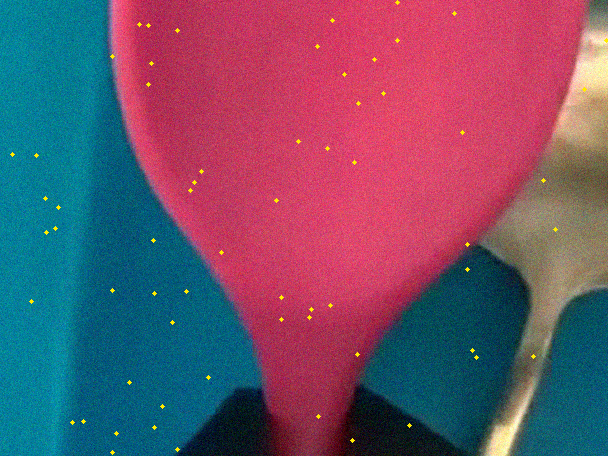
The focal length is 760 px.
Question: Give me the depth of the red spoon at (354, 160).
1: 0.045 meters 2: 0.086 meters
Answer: 2

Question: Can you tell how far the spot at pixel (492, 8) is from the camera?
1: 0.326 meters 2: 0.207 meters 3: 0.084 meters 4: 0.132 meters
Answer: 3

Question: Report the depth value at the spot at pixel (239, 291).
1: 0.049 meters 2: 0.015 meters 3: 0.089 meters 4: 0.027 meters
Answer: 3

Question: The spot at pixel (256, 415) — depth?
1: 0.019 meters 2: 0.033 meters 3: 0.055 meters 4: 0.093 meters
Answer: 4

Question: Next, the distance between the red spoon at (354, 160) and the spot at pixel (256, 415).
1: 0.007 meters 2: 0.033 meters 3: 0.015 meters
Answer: 2

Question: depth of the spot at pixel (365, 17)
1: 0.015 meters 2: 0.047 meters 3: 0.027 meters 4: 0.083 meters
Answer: 4

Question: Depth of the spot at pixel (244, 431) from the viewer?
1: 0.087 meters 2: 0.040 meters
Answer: 1

